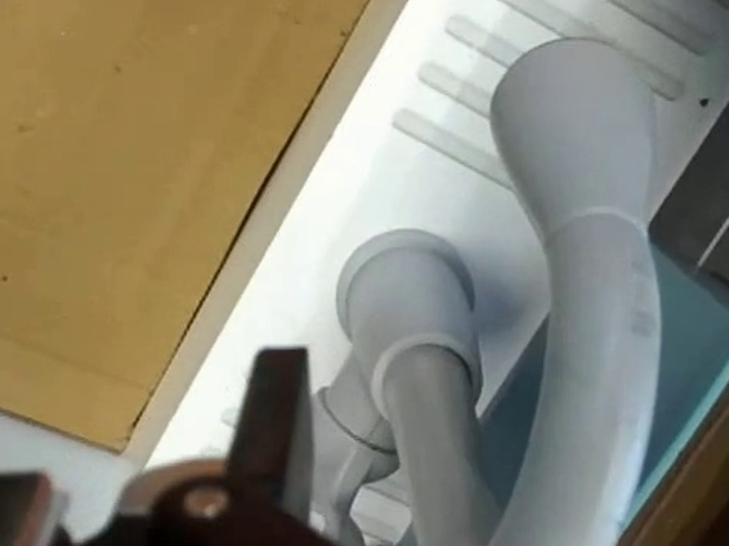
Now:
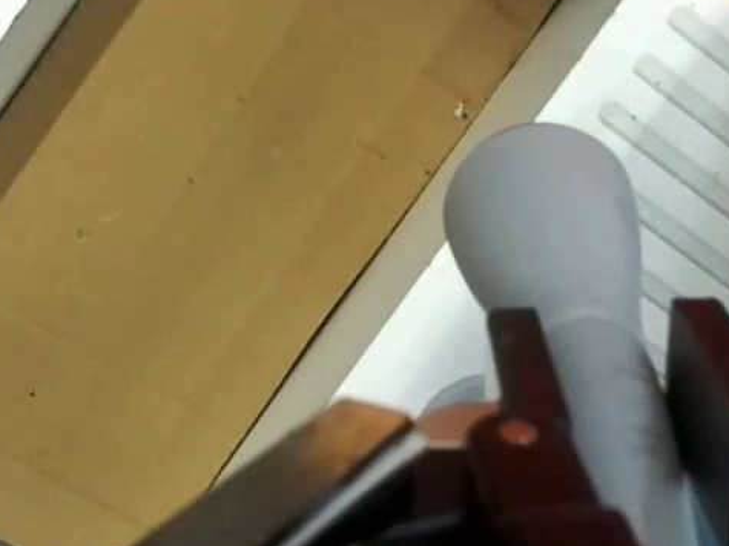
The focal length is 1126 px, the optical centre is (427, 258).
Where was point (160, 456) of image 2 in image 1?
[130, 321]
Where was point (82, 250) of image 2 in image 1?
[26, 144]
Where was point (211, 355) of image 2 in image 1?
[162, 226]
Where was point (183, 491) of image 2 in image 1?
[156, 349]
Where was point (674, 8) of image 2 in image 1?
out of view
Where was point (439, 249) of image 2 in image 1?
[338, 122]
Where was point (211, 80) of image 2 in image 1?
out of view
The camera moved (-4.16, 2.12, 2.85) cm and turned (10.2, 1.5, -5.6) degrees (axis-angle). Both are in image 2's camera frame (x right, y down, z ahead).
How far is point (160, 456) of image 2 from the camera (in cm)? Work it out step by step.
Match in image 1: (130, 321)
Lens distortion: small
Corrected for the turn = (130, 321) rotated by (-10.2, -1.5, 5.6) degrees = (76, 495)
Parallax in x = 76 - 160 = -84 px
Pixels from centre = 76 - 427 = -351 px
Depth = (focal length * move right - pixels from centre * move ahead) / parallax = (1126 * (-4.16) - (-351) * 2.85) / (-84) = (-4684.16 - (-1000.35)) / (-84) = -3683.81 / (-84) = 43.9 cm
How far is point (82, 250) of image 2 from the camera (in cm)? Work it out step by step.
Match in image 1: (26, 144)
Lens distortion: small
Corrected for the turn = (26, 144) rotated by (-10.2, -1.5, 5.6) degrees = (-2, 304)
Parallax in x = -2 - 82 = -84 px
Pixels from centre = -2 - 427 = -429 px
Depth = (focal length * move right - pixels from centre * move ahead) / parallax = (1126 * (-4.16) - (-429) * 2.85) / (-84) = (-4684.16 - (-1222.65)) / (-84) = -3461.51 / (-84) = 41.2 cm
